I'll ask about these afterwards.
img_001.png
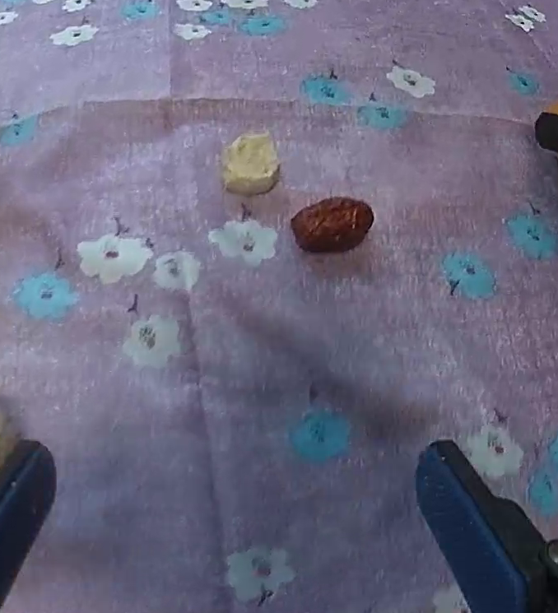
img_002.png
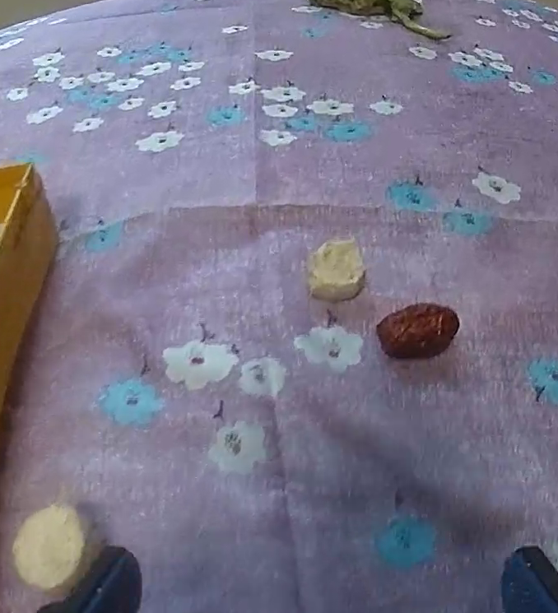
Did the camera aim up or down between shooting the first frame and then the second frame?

up

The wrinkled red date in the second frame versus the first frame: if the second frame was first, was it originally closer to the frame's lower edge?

yes

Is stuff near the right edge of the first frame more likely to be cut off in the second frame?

yes

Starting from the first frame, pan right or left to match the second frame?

left

